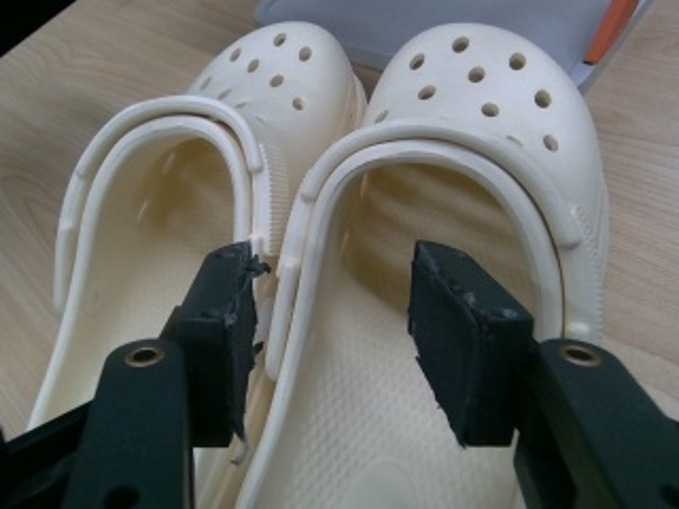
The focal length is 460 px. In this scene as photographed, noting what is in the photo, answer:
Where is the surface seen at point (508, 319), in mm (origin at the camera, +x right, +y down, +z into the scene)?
(26, 10, 75)

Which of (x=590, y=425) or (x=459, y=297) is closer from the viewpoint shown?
(x=590, y=425)

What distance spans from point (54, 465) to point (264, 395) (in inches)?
3.47

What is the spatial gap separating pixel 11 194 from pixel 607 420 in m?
0.37

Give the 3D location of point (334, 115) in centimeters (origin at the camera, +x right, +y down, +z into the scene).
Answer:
(-0.3, -6.5, 21.6)

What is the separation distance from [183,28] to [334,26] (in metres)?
0.14

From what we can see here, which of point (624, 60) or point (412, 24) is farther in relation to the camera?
point (412, 24)

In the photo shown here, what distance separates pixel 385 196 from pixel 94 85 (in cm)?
28.8

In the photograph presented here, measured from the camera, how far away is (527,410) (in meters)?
0.08

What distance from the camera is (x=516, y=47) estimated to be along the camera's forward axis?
0.631ft

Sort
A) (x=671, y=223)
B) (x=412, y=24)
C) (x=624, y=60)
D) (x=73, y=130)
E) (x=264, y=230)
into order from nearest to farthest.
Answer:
(x=264, y=230)
(x=671, y=223)
(x=624, y=60)
(x=412, y=24)
(x=73, y=130)

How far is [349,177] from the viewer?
0.429ft

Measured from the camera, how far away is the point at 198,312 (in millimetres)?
73

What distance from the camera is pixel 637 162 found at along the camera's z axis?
0.750 feet

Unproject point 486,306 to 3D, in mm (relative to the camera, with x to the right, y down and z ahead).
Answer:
(24, 8, 78)

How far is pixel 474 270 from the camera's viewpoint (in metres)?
0.09

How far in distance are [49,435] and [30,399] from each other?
0.668 ft

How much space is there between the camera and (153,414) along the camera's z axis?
0.185 feet

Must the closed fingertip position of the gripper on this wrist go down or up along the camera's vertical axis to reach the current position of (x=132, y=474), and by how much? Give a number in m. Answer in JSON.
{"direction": "down", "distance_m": 0.017}

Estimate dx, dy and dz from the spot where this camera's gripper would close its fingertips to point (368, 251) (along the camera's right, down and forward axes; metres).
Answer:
(0.014, -0.008, 0.098)

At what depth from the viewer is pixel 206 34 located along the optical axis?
36.6 cm

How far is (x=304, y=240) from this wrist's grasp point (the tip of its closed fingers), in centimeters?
2.9

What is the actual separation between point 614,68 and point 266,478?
0.27 metres

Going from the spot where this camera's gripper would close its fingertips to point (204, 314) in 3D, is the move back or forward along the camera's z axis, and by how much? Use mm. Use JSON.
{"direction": "back", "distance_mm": 39}

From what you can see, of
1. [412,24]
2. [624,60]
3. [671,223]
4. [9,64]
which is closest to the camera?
[671,223]

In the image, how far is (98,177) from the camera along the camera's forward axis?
16.2 centimetres

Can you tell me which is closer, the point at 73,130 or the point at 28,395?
the point at 28,395
